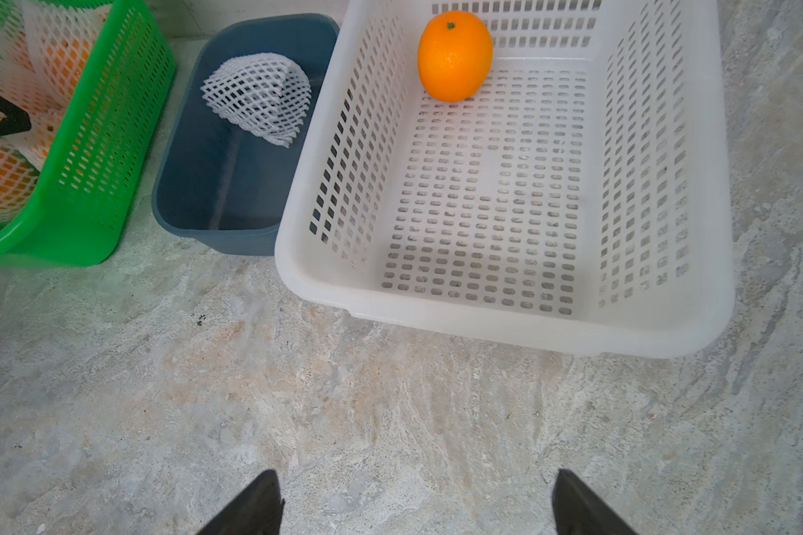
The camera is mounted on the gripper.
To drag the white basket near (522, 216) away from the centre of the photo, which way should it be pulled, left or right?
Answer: Right
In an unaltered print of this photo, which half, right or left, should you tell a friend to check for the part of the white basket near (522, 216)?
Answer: Right
